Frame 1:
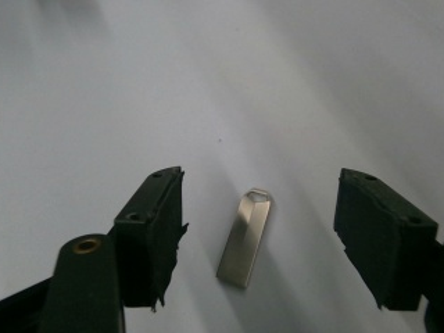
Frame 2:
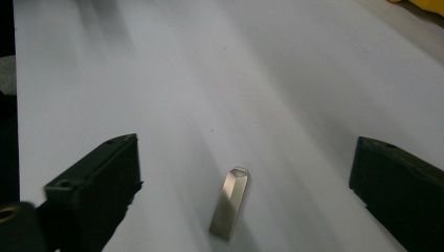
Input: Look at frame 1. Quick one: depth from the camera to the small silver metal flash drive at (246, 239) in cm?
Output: Its depth is about 11.8 centimetres.
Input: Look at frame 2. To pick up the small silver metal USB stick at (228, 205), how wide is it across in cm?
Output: Something like 1.2 centimetres.
